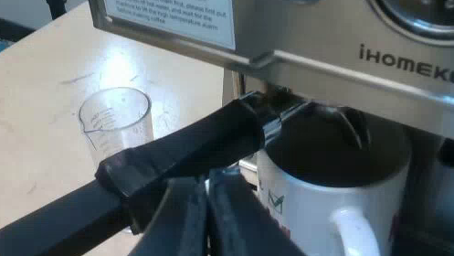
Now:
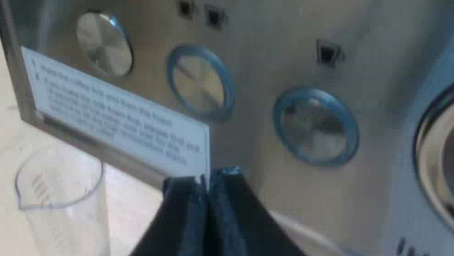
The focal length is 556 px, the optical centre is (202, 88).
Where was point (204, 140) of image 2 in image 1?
[228, 6]
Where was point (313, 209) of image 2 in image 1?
[304, 40]
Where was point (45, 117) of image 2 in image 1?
[113, 19]
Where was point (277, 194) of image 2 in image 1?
[280, 35]
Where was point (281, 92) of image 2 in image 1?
out of view
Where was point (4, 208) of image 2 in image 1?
[64, 159]
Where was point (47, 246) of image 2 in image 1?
hidden
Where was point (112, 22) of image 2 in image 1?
out of view
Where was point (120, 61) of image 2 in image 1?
out of view
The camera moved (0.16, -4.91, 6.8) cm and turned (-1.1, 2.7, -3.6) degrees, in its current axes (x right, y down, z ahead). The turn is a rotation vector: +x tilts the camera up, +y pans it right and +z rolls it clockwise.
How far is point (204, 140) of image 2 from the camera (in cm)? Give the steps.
In image 1: (228, 6)
Lens distortion: small
With the camera's turn undone = (228, 6) rotated by (1.1, -2.7, 3.6) degrees = (207, -4)
Disparity in y = -4 - 140 = -144 px
Pixels from centre = -4 - 88 = -92 px
Depth = (focal length * move down - pixels from centre * move ahead) / disparity = (556 * (-4.91) - (-92) * 6.8) / (-144) = (-2729.96 - (-625.6)) / (-144) = -2104.36 / (-144) = 14.6 cm
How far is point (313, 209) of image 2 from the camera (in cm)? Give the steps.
In image 1: (304, 40)
Lens distortion: small
With the camera's turn undone = (304, 40) rotated by (1.1, -2.7, 3.6) degrees = (280, 35)
Disparity in y = 35 - 209 = -174 px
Pixels from centre = 35 - 88 = -53 px
Depth = (focal length * move down - pixels from centre * move ahead) / disparity = (556 * (-4.91) - (-53) * 6.8) / (-174) = (-2729.96 - (-360.4)) / (-174) = -2369.56 / (-174) = 13.6 cm
